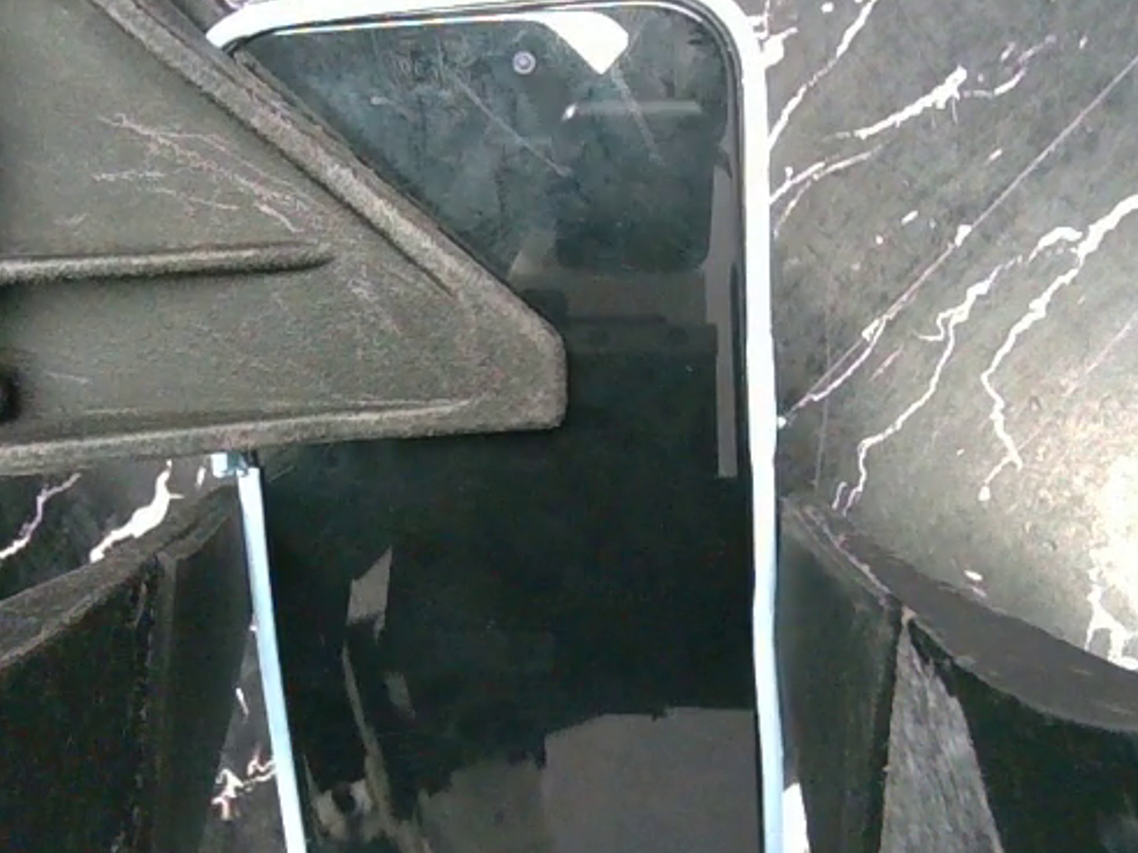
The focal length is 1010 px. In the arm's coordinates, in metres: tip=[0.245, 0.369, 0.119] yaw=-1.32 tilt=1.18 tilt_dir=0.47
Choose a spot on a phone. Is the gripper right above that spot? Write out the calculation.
Phone: pixel (513, 582)
Where the gripper would land: (514, 513)
Offset right in the image ≈ 0.003 m
Offset up in the image ≈ -0.011 m
Image right, in the arm's axes = (cos(yaw), sin(yaw)) = (cos(-1.32), sin(-1.32)) = (0.248, -0.969)
Image up, in the arm's axes = (-sin(yaw), cos(yaw)) = (0.969, 0.248)
Move = offset right × image right + offset up × image up = 0.003 × (0.248, -0.969) + (-0.011) × (0.969, 0.248) = (-0.010, -0.006) m
Target = tip + move = (0.245, 0.369) + (-0.010, -0.006) = (0.235, 0.363) m
Length of the move = √((-0.010)² + (-0.006)²) = 0.012 m
Lined up (within 0.02 m)? 0.012 < 0.02, so yes
